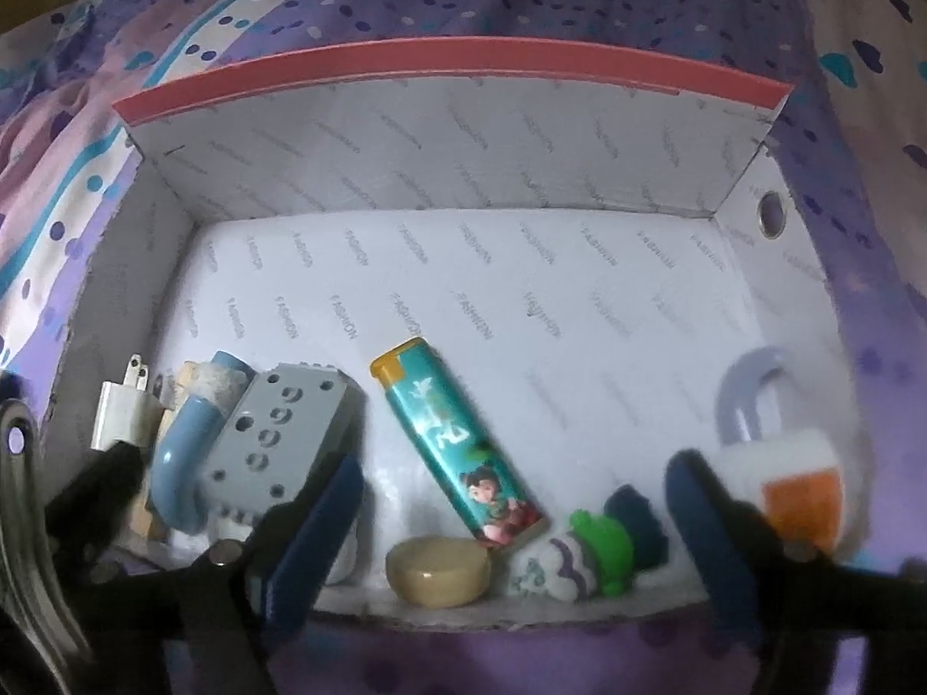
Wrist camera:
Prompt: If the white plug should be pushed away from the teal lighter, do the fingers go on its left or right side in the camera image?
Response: Right

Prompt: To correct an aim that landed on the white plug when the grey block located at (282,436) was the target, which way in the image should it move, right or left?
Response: Right

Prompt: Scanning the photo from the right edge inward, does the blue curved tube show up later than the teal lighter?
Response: Yes

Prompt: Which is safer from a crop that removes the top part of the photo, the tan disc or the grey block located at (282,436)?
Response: The tan disc

